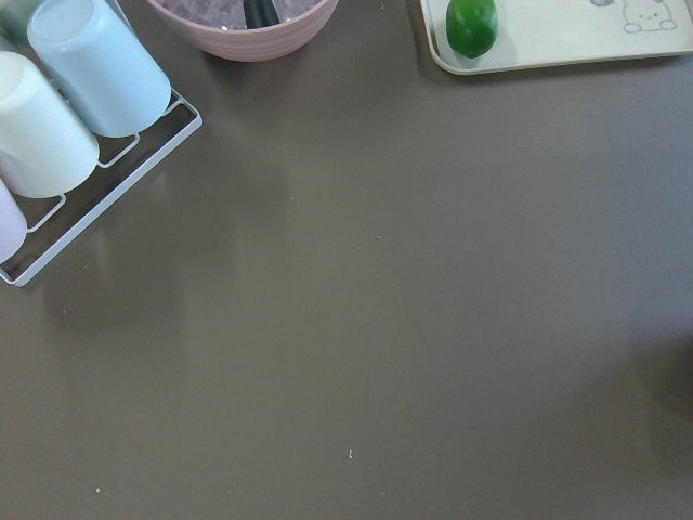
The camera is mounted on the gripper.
Which of the two, the spot at pixel [62, 132] or the spot at pixel [532, 339], is further from the camera? Use a full sentence. -> Of the two, the spot at pixel [62, 132] and the spot at pixel [532, 339], the farther is the spot at pixel [532, 339].
Compute the norm of the vector from the spot at pixel [62, 132] to the spot at pixel [565, 24]. Use a full sentence. -> From the spot at pixel [62, 132] to the spot at pixel [565, 24] it is 18.6 inches.
Depth check: which is nearer the camera, the spot at pixel [37, 285] or the spot at pixel [565, 24]? Use a full sentence. -> Between the spot at pixel [37, 285] and the spot at pixel [565, 24], the one closer to the camera is the spot at pixel [37, 285].
